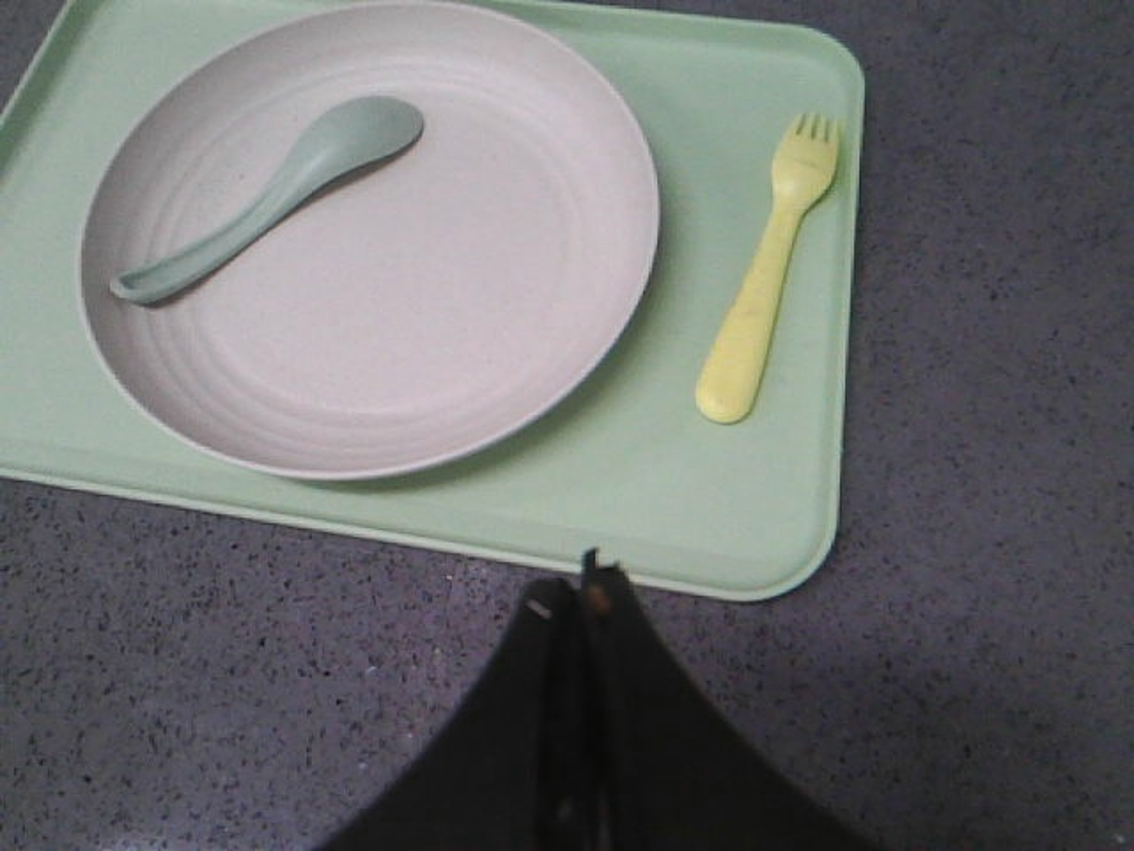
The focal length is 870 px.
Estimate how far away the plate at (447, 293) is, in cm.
33.9
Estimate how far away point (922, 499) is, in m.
0.32
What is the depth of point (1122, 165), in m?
0.38
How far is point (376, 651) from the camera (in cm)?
29.9
